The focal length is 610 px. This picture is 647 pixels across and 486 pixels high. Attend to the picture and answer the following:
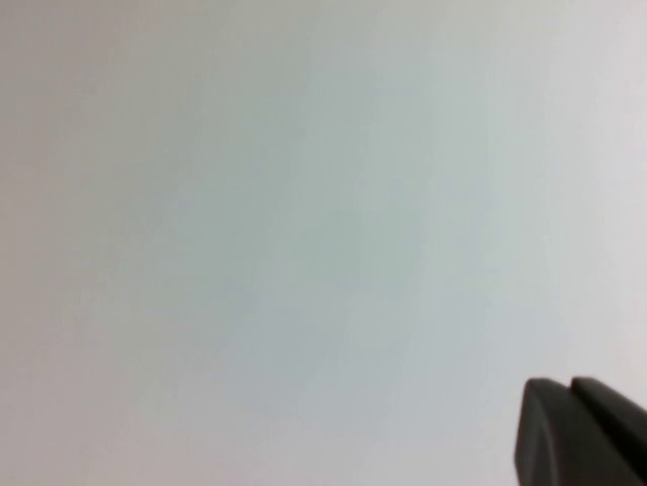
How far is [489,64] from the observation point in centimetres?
49.0

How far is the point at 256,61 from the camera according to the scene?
49.2 cm

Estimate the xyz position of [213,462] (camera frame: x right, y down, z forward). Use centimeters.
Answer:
(-9.5, 18.0, 54.1)

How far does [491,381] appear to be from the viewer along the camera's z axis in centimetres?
51.9

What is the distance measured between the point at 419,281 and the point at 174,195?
220 mm

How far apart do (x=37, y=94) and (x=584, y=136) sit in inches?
17.38

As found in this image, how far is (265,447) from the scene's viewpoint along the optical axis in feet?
1.766

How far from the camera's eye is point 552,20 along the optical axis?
479 mm

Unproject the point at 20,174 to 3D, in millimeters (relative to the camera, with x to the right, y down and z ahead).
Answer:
(-253, -69, 520)

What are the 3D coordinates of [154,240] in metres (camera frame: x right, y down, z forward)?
(-0.144, -0.014, 0.529)

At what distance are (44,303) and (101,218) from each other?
0.093 m

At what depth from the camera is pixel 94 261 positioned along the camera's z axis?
0.537 meters

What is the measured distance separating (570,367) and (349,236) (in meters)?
0.213

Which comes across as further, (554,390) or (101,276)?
(101,276)

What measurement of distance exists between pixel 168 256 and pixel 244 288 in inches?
2.80

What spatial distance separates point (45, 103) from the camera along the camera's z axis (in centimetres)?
50.3

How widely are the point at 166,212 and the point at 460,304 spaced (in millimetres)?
261

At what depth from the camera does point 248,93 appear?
0.502 meters

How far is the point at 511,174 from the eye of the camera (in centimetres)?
50.4

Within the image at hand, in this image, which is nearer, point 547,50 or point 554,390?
point 554,390
